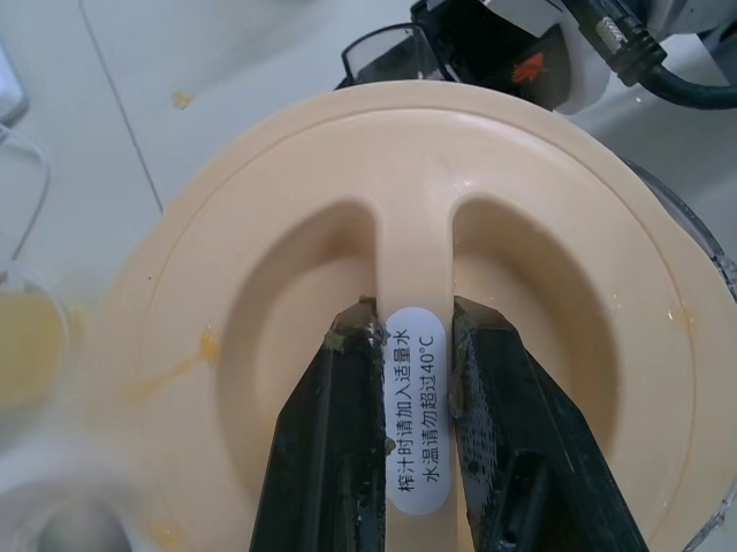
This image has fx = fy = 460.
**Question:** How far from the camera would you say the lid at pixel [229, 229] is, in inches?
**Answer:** 4.0 in

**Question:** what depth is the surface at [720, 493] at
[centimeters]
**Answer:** 8.9 cm

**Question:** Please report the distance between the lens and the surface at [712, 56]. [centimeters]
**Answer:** 27.0 cm

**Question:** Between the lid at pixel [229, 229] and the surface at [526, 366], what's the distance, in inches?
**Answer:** 2.7 in

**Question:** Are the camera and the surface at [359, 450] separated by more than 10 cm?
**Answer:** no

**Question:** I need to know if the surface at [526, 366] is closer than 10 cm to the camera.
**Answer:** yes

